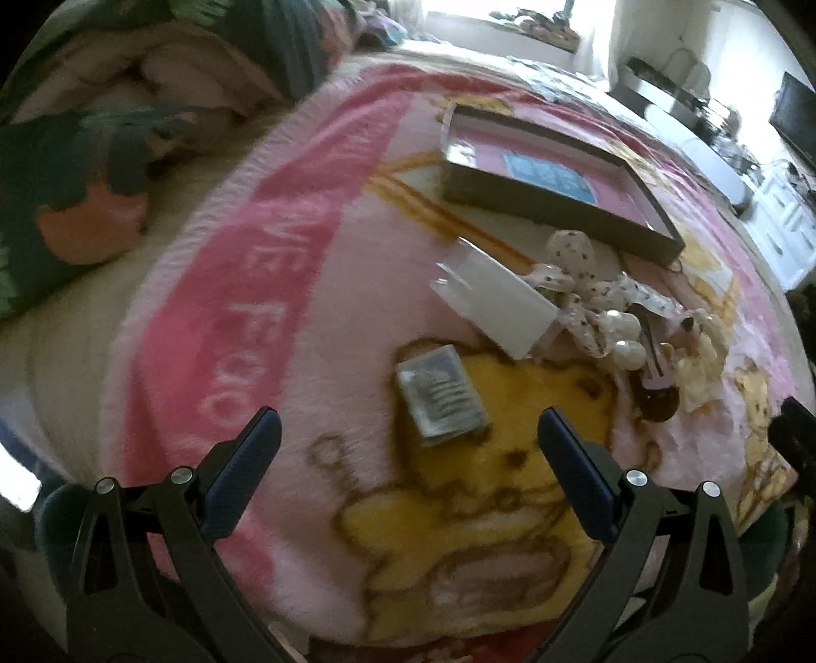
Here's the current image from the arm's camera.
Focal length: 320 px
1. Suppose the image were accidentally flipped left-to-right. On which side of centre would the shallow grey box at (556,202) then be, left or right?
(1) left
(2) right
1
2. Which side of the small grey packet at (440,396) is the inner side, facing the spotted fabric bow at (576,277), in the image, right or left?
(1) left
(2) right
2
